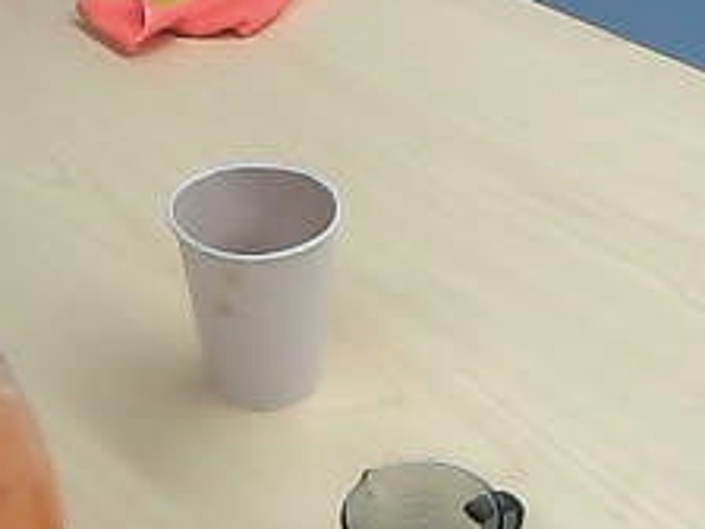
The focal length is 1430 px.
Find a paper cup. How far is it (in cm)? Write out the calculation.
Location: (256, 221)
Edges: (253, 165), (253, 407)
Apparent size = 407 - 165 = 242 px
Actual size ~ 11.1 cm
Distance = focal length * actual size / apparent size = 1430 * 11.1 / 242 = 65.6 cm
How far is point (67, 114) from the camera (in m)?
0.879
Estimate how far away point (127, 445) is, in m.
0.636
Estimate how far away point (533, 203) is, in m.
0.810
